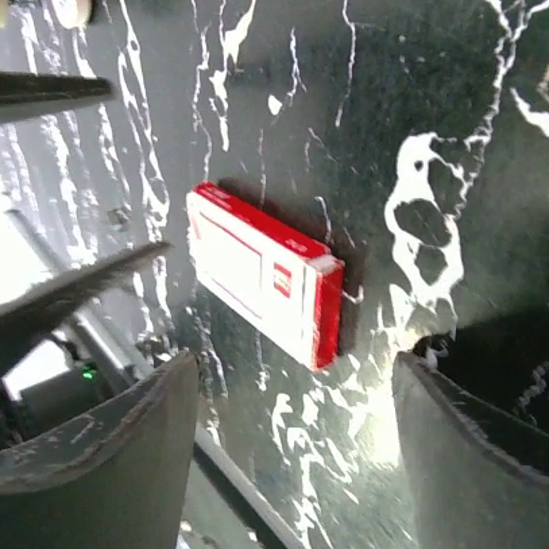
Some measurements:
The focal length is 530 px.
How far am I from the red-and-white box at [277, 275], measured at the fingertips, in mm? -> 34 millimeters away.
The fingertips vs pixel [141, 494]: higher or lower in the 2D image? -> The fingertips are higher in the 2D image.
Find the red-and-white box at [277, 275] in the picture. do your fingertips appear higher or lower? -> The fingertips are lower in the picture.
